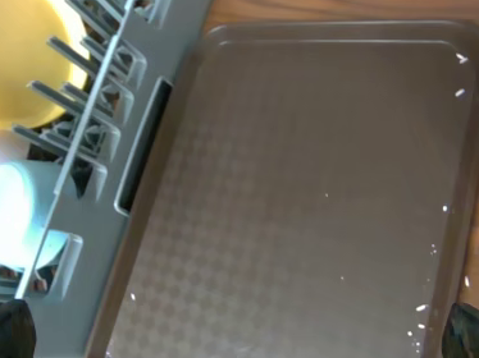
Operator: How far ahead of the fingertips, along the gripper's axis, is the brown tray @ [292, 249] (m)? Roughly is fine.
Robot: 0.23
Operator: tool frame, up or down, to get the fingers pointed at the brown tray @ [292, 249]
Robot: down
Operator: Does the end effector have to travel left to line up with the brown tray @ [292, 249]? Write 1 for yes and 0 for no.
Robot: 0
